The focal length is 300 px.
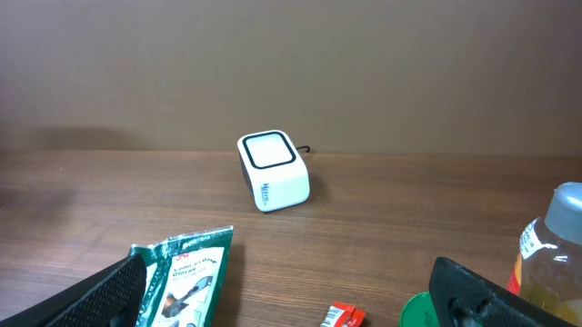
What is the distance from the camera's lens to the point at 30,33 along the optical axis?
25.42 inches

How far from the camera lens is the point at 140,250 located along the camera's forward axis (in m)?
0.38

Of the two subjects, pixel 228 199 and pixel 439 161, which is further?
pixel 439 161

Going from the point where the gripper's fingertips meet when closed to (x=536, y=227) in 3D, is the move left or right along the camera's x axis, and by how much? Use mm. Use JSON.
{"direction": "right", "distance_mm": 166}

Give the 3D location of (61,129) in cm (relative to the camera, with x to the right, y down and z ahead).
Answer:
(-58.5, -8.6, 75.3)

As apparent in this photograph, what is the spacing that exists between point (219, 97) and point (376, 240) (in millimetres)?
437

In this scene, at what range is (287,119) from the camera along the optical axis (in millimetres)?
627

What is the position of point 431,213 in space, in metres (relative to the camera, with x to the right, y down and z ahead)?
(0.206, 0.073, 0.421)

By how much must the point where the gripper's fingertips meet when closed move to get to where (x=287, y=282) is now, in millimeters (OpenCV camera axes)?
(0, 98, 233)

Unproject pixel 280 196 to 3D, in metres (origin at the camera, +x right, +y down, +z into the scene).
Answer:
(-0.011, 0.051, 0.450)

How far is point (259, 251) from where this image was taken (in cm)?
37.7

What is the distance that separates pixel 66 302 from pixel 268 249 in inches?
12.79

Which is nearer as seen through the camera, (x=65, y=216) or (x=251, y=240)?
(x=251, y=240)

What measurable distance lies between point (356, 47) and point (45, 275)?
1.894 ft

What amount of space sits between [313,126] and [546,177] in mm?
413

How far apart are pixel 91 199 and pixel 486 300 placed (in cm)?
61.2

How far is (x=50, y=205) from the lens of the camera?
51.5 cm

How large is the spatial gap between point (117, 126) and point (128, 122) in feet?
0.12

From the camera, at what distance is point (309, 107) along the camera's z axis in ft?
1.99

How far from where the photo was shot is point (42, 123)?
2.476ft

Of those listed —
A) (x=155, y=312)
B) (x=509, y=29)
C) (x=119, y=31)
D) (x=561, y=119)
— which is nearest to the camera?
(x=155, y=312)

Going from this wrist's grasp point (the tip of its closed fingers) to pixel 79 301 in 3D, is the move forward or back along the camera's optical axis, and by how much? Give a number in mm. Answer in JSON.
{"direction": "back", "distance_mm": 29}

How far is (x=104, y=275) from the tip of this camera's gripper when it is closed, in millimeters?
51

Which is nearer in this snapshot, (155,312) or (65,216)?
(155,312)

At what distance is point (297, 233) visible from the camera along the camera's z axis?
402 millimetres

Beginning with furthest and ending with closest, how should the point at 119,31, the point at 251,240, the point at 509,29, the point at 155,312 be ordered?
1. the point at 119,31
2. the point at 509,29
3. the point at 251,240
4. the point at 155,312

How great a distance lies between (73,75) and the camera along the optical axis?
26.62 inches
